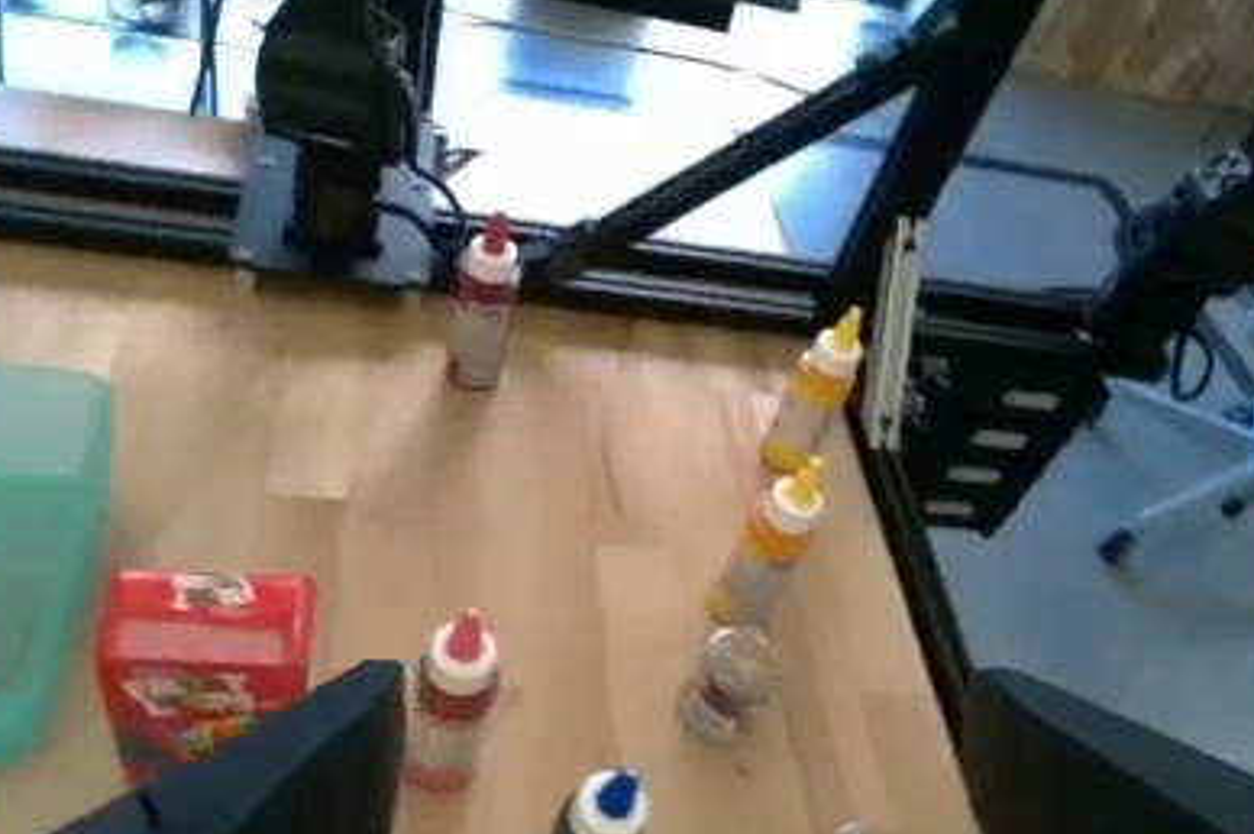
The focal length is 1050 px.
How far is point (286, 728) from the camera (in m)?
0.087
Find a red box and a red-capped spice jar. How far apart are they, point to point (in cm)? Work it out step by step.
Red box: at (205, 631), depth ~ 37.0 cm
Red-capped spice jar: at (457, 664), depth ~ 41.8 cm
Difference in the image plane ~ 8.6 cm
Depth difference = 41.8 - 37.0 = 4.8 cm
Distance = sqrt(difference in the image plane**2 + depth difference**2) = sqrt(8.6**2 + 4.8**2) = 9.8 cm
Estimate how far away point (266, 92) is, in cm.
58.2
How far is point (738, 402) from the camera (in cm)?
70.9
